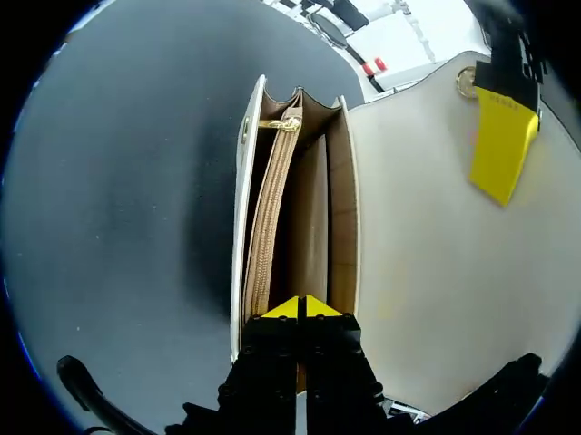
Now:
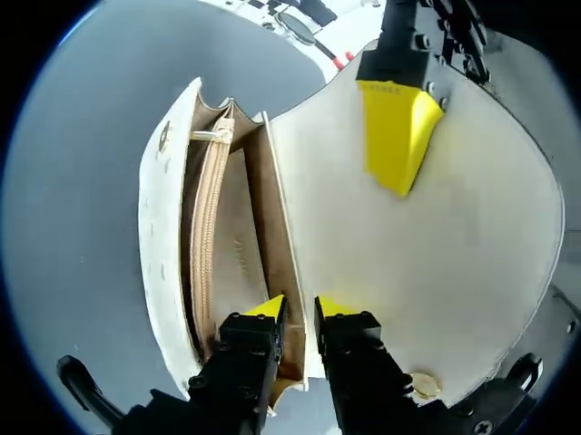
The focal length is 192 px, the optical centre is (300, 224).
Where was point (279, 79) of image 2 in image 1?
[318, 77]
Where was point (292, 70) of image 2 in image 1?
[331, 69]
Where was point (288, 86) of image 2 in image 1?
[327, 85]
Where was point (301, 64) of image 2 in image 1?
[339, 65]
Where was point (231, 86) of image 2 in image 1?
[273, 77]
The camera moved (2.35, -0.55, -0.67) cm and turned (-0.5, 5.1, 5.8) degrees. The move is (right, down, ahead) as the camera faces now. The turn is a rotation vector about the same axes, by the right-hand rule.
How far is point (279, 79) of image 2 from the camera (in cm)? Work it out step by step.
In image 1: (318, 77)
Lens distortion: too large to triangulate
Estimated depth ≈ 31.4 cm
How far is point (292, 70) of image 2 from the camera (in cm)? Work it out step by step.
In image 1: (331, 69)
Lens distortion: too large to triangulate
Estimated depth ≈ 35.0 cm
